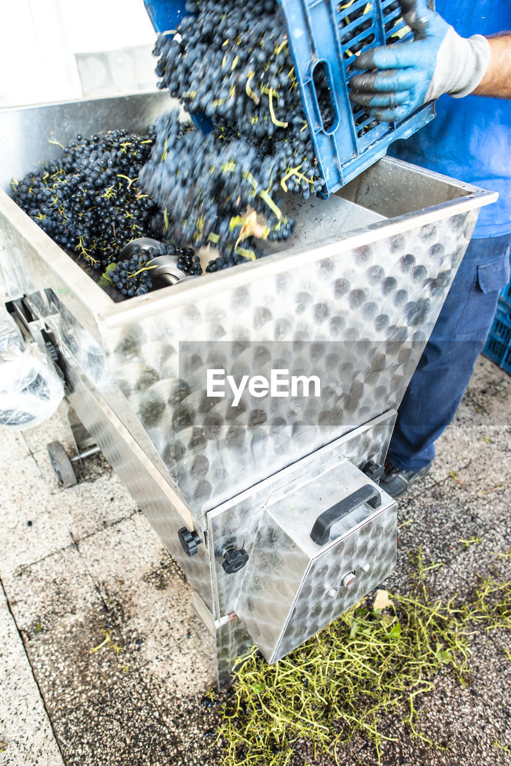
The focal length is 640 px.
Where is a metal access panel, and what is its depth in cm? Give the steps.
Location: (315, 565)
Endpoints: (255, 641), (367, 479)
Size in the image = √((367 - 255)² + (641 - 479)²) = 197 px
True size ≈ 31.5 cm
Depth = focal length · true size / size in the image = 640 · 31.5 / 197 = 102.3 cm
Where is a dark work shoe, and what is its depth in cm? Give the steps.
Location: (400, 479)
Endpoints: (380, 486), (431, 467)
Size in the image = √((431 - 380)² + (486 - 467)²) = 54 px
True size ≈ 14.0 cm
Depth = focal length · true size / size in the image = 640 · 14.0 / 54 = 165.9 cm
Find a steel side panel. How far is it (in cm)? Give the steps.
Location: (139, 481)
Endpoints: (67, 364), (212, 607)
Size in the image = √((212 - 67)² + (607 - 364)²) = 283 px
True size ≈ 52.1 cm
Depth = focal length · true size / size in the image = 640 · 52.1 / 283 = 117.8 cm
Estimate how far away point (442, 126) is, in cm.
121.7
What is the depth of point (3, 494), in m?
1.623
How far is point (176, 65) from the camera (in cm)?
110.1
